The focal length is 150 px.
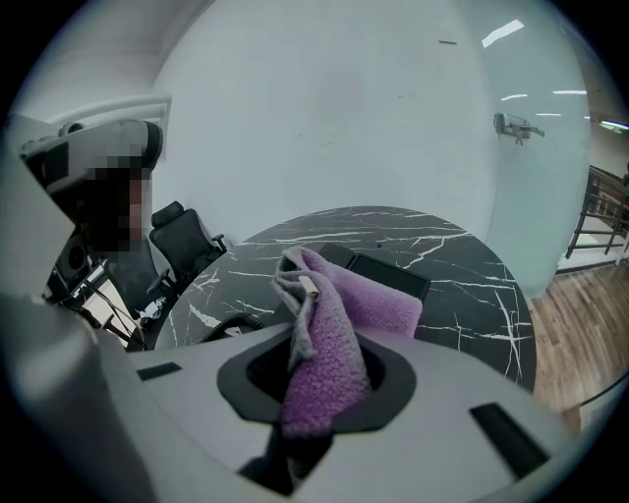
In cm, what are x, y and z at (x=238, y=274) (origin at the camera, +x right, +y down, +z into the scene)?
(-20.9, 6.9, 36.7)

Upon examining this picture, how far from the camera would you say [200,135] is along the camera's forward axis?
2.612 ft

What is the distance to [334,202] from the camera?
0.77 metres

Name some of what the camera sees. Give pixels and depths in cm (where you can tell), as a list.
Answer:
- black phone (393, 276): 11.4 cm
- bench (462, 296)
- cloth (334, 335): 7.0 cm
- coiled cord (228, 325)
- office chair (188, 241): 116.7 cm

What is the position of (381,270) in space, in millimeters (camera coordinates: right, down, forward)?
(57, 19, 124)

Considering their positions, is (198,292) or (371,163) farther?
(371,163)

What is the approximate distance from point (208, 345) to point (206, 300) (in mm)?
329

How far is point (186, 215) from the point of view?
1187 millimetres

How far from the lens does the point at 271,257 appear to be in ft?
1.30

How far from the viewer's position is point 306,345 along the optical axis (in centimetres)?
6.9

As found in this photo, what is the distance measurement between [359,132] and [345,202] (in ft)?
1.14

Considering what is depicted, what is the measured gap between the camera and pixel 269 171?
2.620 ft

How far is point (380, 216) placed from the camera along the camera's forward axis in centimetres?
44.5

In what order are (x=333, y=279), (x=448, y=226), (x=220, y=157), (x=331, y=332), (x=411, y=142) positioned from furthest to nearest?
(x=220, y=157)
(x=411, y=142)
(x=448, y=226)
(x=333, y=279)
(x=331, y=332)

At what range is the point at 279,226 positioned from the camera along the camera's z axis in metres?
0.61

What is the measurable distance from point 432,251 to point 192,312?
53.9cm

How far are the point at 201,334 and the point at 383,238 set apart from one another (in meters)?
0.43

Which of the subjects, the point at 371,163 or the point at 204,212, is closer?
the point at 371,163
